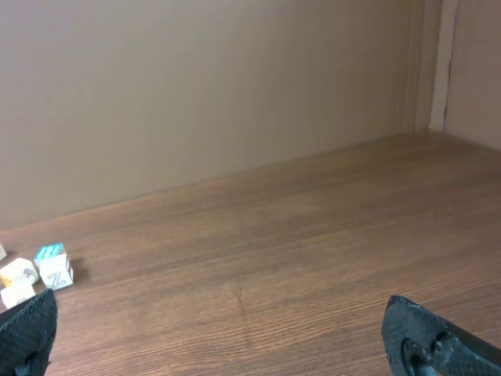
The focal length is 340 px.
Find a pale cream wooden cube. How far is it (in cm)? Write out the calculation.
Position in the image: (54, 266)
Endpoints: (41, 277), (71, 268)
Size in the image = √((71 - 41)² + (277 - 268)²) = 31 px
Actual size ≈ 3.6 cm
Distance = focal length × actual size / size in the image = 340 × 3.6 / 31 = 39.5 cm
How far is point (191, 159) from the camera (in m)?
0.63
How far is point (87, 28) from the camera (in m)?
0.52
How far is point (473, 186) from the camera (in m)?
0.47
